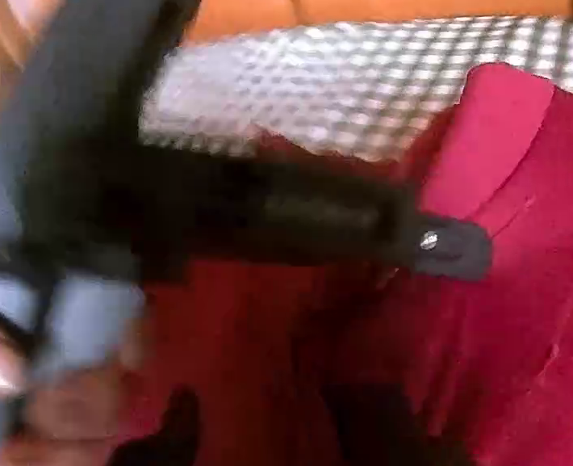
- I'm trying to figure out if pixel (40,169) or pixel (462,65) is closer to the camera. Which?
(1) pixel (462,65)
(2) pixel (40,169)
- (2) pixel (40,169)
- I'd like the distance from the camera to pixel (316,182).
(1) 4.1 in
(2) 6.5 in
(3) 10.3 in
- (1) 4.1 in
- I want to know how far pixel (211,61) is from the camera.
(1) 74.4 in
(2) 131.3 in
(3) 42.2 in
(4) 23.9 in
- (4) 23.9 in
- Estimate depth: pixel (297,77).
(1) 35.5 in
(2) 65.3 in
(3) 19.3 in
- (3) 19.3 in
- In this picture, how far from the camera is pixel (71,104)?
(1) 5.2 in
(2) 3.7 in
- (2) 3.7 in
